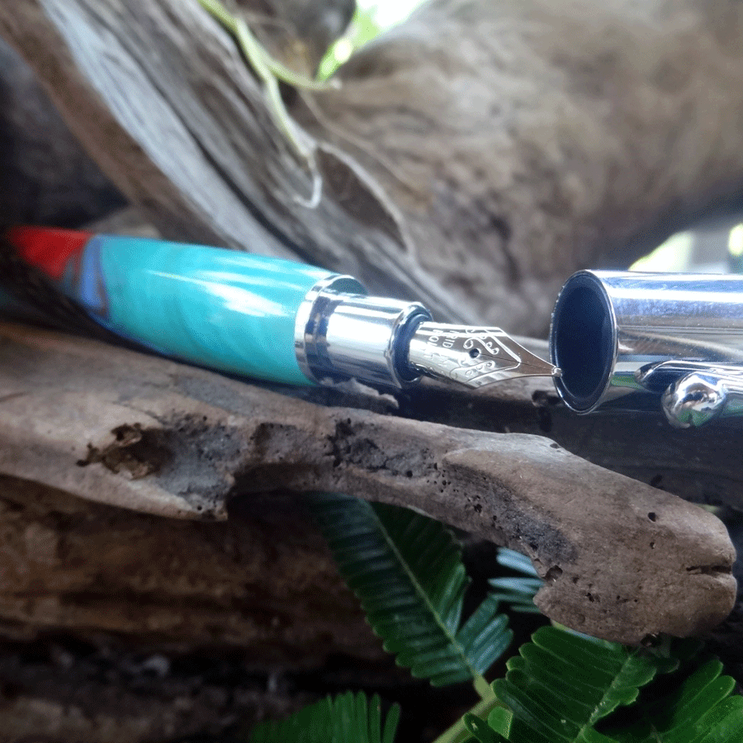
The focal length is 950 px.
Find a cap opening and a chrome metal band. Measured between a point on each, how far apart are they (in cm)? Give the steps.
Cap opening: pixel (583, 341), depth ~ 9.3 cm
Chrome metal band: pixel (354, 335), depth ~ 9.5 cm
Offset across the image ~ 2.2 cm
Depth offset = 9.5 - 9.3 = 0.2 cm
Straight-line distance = sqrt(offset across the image**2 + depth offset**2) = sqrt(2.2**2 + 0.2**2) = 2.2 cm
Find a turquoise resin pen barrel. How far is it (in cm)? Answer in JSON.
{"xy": [201, 302], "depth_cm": 10.6}
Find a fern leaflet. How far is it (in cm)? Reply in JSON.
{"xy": [414, 589], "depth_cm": 10.5}
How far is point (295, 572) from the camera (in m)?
0.115
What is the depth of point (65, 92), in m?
0.118
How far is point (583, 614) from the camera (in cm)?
8.3
